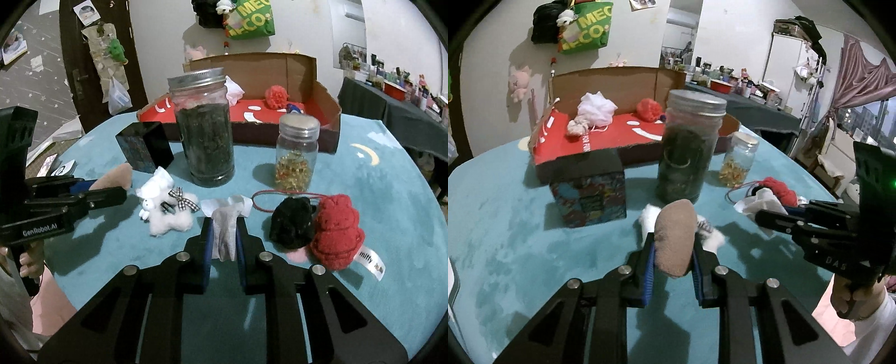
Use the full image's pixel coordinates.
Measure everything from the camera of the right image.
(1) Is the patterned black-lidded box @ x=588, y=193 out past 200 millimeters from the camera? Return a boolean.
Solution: false
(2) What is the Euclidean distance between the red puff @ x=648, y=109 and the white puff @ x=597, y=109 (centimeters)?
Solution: 12.3 centimeters
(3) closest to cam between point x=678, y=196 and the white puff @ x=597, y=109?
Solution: point x=678, y=196
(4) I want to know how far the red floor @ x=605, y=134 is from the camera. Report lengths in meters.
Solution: 0.314 meters
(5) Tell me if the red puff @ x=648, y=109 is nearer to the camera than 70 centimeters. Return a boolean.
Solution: true
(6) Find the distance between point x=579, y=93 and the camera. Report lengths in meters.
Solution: 0.324 meters
